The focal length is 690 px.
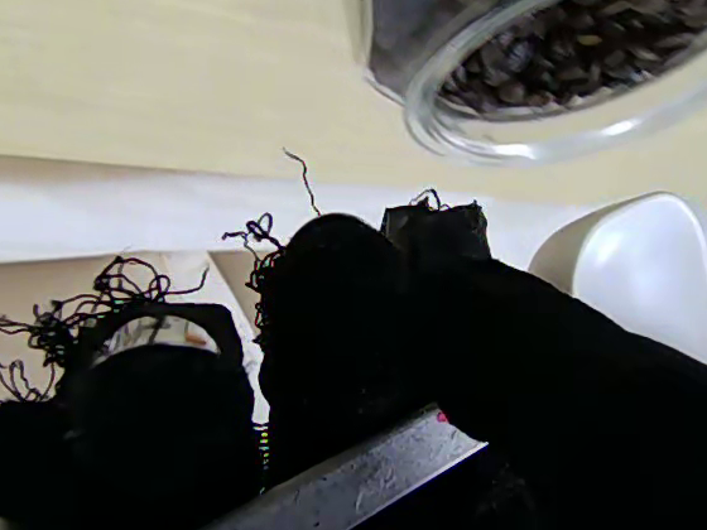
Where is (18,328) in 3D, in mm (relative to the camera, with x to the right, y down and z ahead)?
(-194, 37, 397)

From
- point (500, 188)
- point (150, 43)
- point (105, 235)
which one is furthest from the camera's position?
point (500, 188)

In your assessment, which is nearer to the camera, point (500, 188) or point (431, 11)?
point (431, 11)

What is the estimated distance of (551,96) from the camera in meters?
0.209

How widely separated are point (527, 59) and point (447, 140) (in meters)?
0.034

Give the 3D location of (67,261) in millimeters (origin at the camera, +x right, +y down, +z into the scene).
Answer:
(-179, -2, 430)

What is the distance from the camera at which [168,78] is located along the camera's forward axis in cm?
38.6

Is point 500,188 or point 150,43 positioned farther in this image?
point 500,188

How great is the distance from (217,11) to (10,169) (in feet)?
0.617

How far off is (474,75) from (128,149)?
316 millimetres

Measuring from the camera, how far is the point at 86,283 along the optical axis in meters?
0.430

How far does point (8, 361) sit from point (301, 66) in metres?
0.235

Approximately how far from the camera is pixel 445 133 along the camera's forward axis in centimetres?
19.7

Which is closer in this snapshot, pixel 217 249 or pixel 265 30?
pixel 265 30

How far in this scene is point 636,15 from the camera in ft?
0.615

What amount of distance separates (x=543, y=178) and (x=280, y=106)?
0.918 feet

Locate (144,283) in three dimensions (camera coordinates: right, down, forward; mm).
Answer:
(-137, 12, 450)

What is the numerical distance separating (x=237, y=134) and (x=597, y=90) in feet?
0.965

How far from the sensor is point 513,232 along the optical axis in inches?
25.50

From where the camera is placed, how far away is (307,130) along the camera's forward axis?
467 mm

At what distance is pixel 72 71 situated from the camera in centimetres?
36.7

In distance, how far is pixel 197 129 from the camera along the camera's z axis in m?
0.446

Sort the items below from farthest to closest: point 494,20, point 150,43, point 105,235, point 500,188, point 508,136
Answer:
point 500,188
point 105,235
point 150,43
point 508,136
point 494,20
